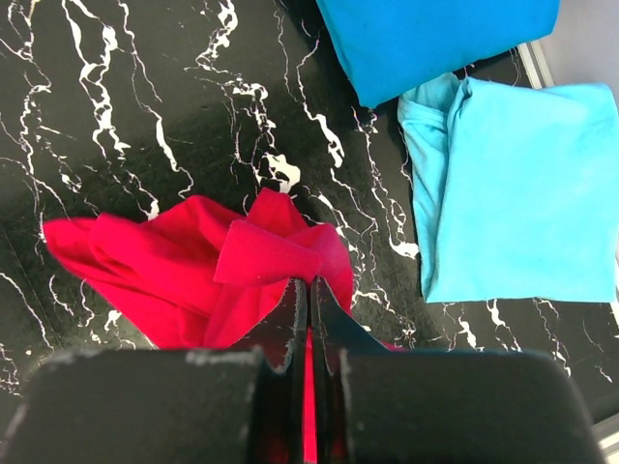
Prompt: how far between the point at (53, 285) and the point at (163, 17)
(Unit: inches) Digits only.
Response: 10.3

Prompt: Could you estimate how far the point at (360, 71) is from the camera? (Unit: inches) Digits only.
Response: 12.0

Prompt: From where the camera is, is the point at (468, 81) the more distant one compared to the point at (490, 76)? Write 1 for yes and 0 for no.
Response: 0

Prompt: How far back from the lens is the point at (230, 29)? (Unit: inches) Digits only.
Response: 13.5

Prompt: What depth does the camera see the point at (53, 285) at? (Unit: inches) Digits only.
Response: 13.4

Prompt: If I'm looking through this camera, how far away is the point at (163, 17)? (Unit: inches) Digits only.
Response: 13.3

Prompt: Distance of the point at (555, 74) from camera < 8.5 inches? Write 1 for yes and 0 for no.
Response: 0

